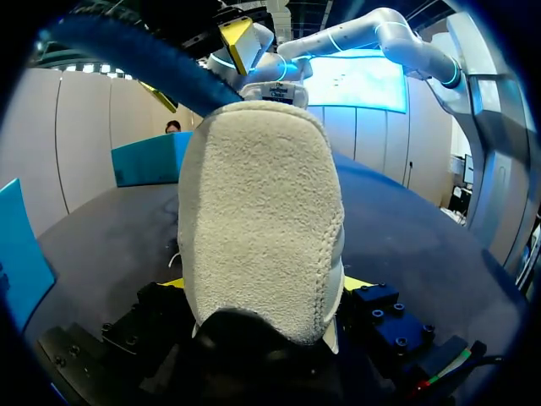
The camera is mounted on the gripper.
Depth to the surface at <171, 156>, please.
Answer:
0.42 m
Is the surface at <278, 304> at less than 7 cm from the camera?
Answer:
yes
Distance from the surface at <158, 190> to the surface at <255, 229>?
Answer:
0.45 m
